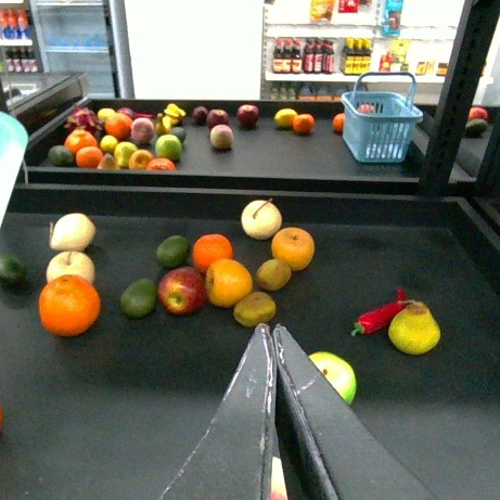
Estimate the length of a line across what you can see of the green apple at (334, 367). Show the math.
Actual size ≈ 6.6 cm
Opposite edges: (321, 351), (355, 392)
Size in the image = sqrt((355 - 321)^2 + (392 - 351)^2) = 53 px
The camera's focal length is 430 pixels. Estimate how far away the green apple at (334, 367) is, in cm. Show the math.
Distance = focal length * actual size / size in the image = 430 * 6.6 / 53 = 53.5 cm
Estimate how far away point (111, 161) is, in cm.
118.1
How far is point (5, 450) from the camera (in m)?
0.541
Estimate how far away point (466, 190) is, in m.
1.073
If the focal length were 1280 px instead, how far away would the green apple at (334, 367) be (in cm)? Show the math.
Distance = focal length * actual size / size in the image = 1280 * 6.6 / 53 = 159.4 cm
